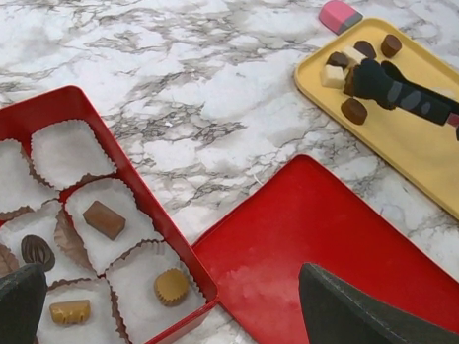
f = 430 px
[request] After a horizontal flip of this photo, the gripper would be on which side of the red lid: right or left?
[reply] right
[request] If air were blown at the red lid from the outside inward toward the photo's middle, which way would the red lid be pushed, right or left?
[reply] left
